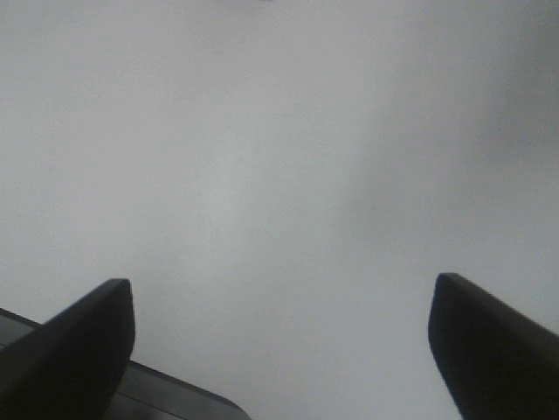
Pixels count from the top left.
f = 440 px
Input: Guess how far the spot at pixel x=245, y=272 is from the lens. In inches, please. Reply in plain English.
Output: From the viewpoint of this photo, the spot at pixel x=245, y=272 is 13.6 inches away.
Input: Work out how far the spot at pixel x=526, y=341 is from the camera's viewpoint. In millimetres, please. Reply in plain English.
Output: In camera coordinates, the spot at pixel x=526, y=341 has a depth of 83 millimetres.
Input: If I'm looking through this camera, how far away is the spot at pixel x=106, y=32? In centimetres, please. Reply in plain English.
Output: The range from the camera to the spot at pixel x=106, y=32 is 33.3 centimetres.
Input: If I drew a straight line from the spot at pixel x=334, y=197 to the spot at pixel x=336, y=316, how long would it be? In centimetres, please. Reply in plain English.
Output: Taking depth into account, the spot at pixel x=334, y=197 and the spot at pixel x=336, y=316 are 9.3 centimetres apart.
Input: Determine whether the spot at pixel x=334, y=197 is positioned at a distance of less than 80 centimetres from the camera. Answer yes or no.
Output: yes
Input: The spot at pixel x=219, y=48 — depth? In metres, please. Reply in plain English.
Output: The spot at pixel x=219, y=48 lies at roughly 0.322 metres from the camera.
